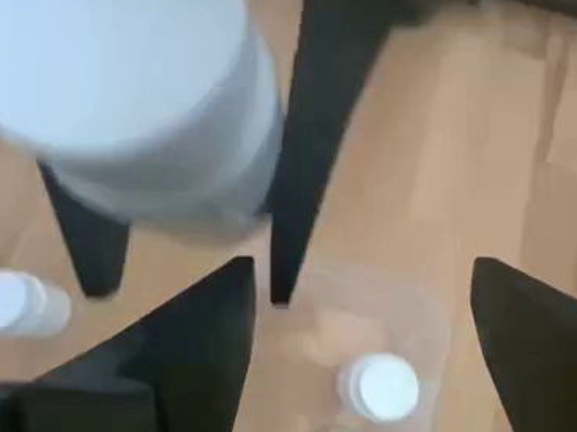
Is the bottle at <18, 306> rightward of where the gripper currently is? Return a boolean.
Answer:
False
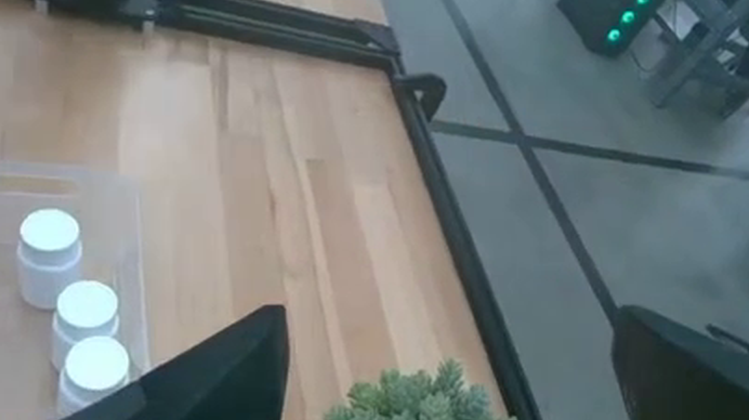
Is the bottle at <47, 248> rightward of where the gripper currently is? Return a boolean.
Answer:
False
